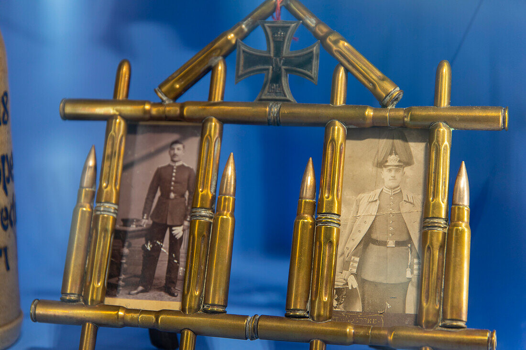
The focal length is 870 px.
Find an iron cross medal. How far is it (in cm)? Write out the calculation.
Location: (278, 60)
Edges: (235, 82), (319, 41)
Apparent span = √((319 - 235)² + (82 - 41)²) = 93 px
Real span ≈ 4.8 cm
Depth = focal length · real span / apparent span = 870 · 4.8 / 93 = 44.9 cm
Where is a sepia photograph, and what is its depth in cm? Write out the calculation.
Location: (381, 227)
Edges: (373, 324), (389, 129)
Apparent span = √((389 - 373)² + (324 - 129)²) = 196 px
Real span ≈ 9.6 cm
Depth = focal length · real span / apparent span = 870 · 9.6 / 196 = 42.6 cm
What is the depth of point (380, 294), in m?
0.42
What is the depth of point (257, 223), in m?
0.51
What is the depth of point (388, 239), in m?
0.42
